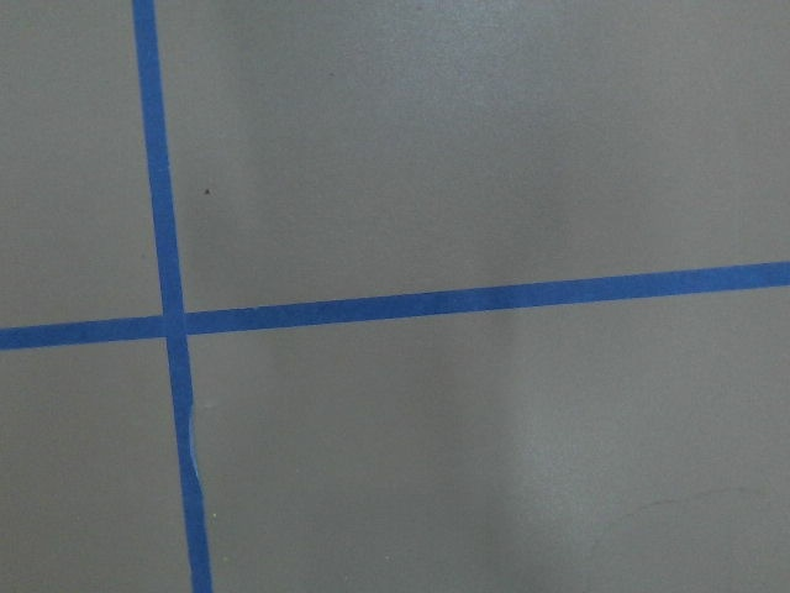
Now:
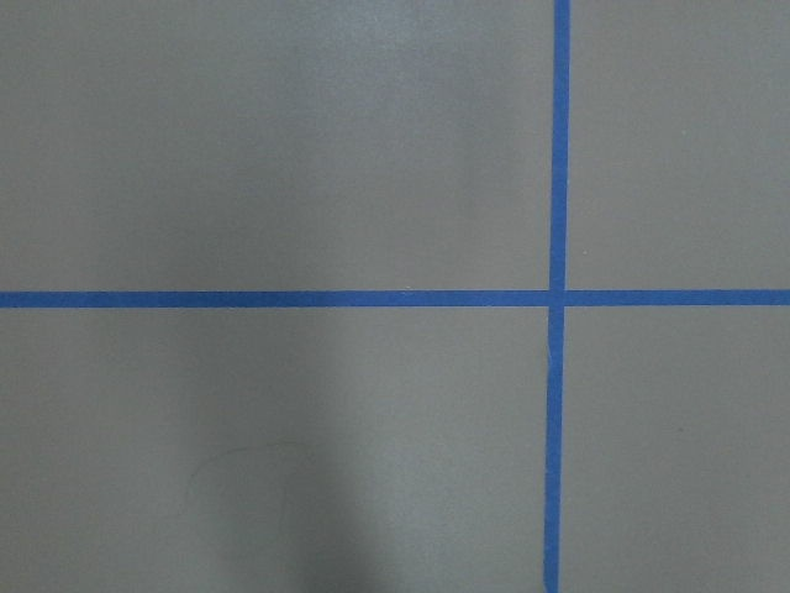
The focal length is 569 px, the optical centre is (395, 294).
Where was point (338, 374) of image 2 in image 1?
[787, 384]
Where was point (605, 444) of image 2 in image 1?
out of view
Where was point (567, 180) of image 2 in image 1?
out of view
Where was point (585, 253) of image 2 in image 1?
out of view
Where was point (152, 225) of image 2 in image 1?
[500, 190]
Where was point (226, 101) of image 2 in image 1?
out of view
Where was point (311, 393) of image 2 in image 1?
[747, 413]
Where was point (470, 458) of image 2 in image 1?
out of view
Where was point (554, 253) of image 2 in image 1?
out of view
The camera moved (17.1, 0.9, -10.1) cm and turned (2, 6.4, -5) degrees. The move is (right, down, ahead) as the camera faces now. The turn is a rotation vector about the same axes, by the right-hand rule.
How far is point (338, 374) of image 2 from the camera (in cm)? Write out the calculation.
In image 1: (787, 384)
Lens distortion: small
Corrected for the turn = (787, 384) rotated by (-2, -6.4, 5) degrees = (693, 427)
Parallax in x = 693 − 338 = 355 px
Pixels from centre = 693 − 395 = 298 px
Depth = (focal length × move right − pixels from centre × move ahead) / parallax = (569 × 17.1 − 298 × (-10.1)) / 355 = (9729.9 − (-3009.8)) / 355 = 12739.7 / 355 = 35.9 cm
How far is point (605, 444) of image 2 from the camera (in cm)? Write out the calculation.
In image 1: out of view, so can't triangulate
Depth ≈ 36.6 cm
